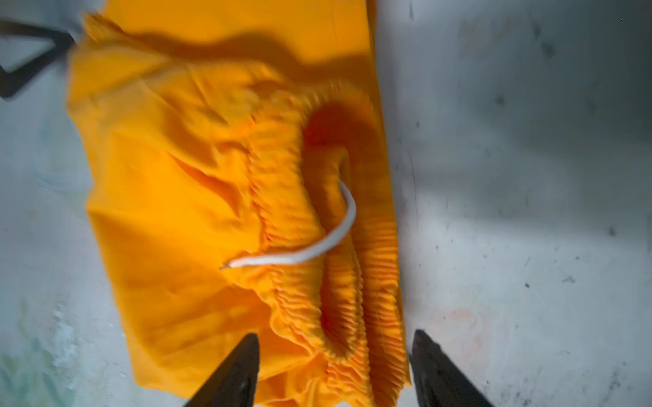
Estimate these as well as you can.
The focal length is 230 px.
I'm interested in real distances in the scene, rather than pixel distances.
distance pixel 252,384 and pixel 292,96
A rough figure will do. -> Roughly 115 millimetres
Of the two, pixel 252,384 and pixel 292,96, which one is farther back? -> Pixel 292,96
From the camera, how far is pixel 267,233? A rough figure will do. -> Roughly 113 millimetres
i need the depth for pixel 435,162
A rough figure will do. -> Roughly 144 millimetres
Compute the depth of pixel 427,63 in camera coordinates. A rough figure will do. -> Roughly 141 millimetres
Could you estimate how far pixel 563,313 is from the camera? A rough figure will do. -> Roughly 131 millimetres
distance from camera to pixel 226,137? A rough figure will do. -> Roughly 129 millimetres
